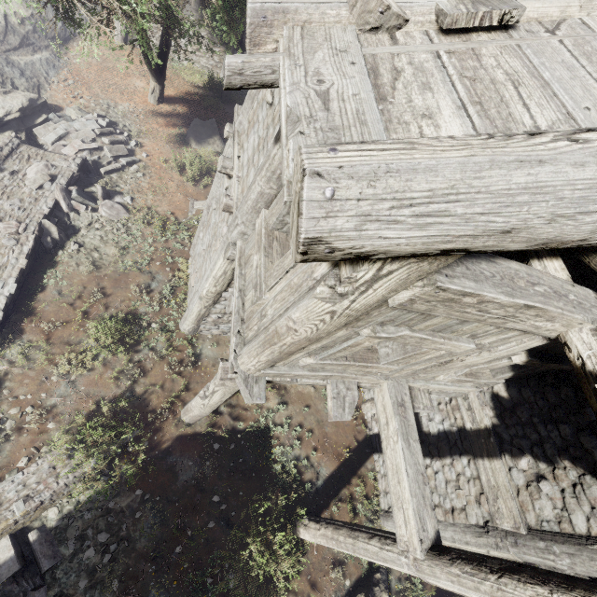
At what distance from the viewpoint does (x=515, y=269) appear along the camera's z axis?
2387 mm

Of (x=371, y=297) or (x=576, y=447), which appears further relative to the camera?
(x=576, y=447)

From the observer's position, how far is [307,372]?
416cm

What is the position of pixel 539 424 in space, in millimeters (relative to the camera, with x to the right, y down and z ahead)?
(3919, 2054, 4852)

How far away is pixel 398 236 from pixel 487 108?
1370 millimetres

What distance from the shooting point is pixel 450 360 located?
4020mm

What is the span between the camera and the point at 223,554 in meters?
6.11

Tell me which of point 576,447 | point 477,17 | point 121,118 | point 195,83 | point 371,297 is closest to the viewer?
point 371,297

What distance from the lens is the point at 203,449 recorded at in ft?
22.7

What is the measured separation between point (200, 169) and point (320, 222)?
41.8 ft

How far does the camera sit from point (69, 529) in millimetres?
5777

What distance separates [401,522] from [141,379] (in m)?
6.34

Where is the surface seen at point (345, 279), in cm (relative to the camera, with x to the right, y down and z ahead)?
(33, -13, 209)

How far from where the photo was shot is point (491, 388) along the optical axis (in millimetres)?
5590

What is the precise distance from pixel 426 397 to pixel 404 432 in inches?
40.5

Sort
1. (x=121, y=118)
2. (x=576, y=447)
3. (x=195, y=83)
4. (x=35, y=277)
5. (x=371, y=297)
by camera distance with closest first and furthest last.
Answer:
(x=371, y=297), (x=576, y=447), (x=35, y=277), (x=121, y=118), (x=195, y=83)

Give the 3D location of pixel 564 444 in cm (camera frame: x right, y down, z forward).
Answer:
(404, 222, 453)

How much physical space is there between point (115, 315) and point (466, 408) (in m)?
8.70

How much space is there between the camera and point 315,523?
19.6 feet

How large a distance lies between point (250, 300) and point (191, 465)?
478 cm

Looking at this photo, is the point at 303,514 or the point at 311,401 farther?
the point at 311,401

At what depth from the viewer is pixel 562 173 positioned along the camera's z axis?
4.12 ft

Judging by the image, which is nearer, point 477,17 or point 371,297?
point 371,297
